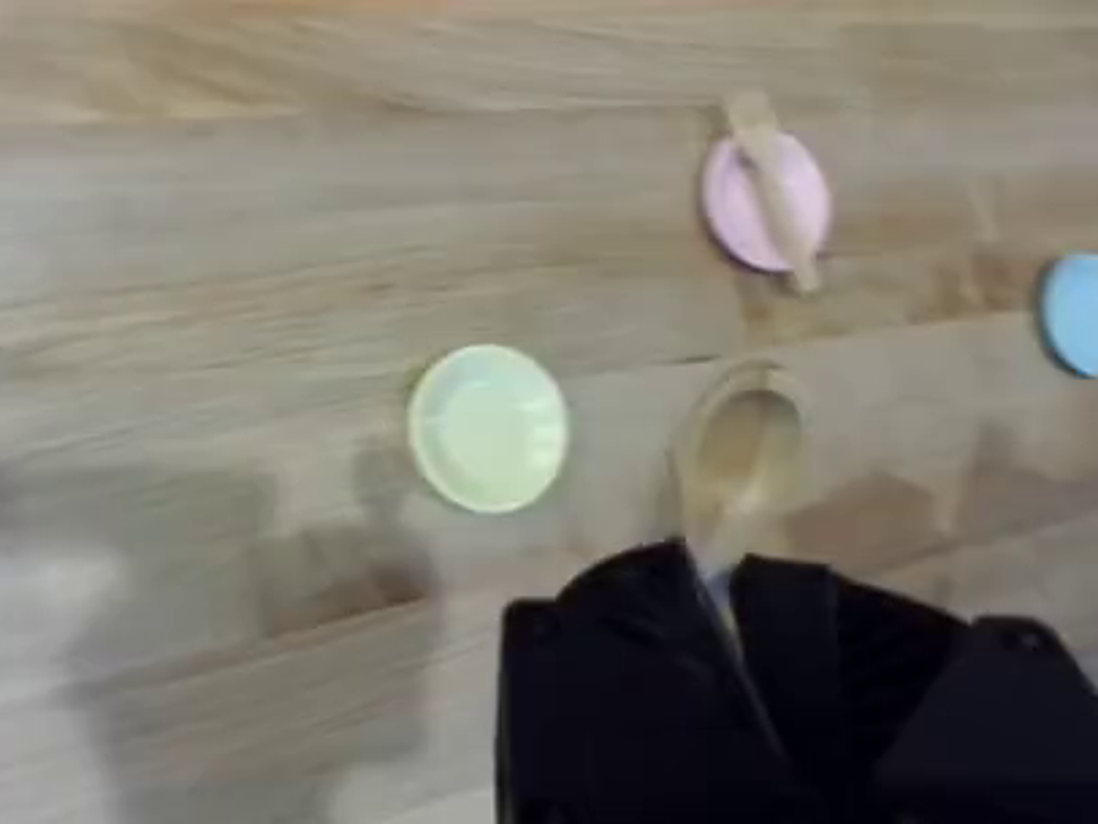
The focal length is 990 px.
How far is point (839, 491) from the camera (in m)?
0.55
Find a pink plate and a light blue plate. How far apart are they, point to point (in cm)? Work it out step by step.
Pink plate: pixel (727, 193), depth ≈ 53.2 cm
Light blue plate: pixel (1091, 310), depth ≈ 63.5 cm
Offset in the image plane ≈ 26.3 cm
Depth offset = 63.5 - 53.2 = 10.3 cm
Distance = √(offset in the image plane² + depth offset²) = √(26.3² + 10.3²) = 28.2 cm
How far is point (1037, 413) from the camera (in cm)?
61.6
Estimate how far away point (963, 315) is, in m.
0.60
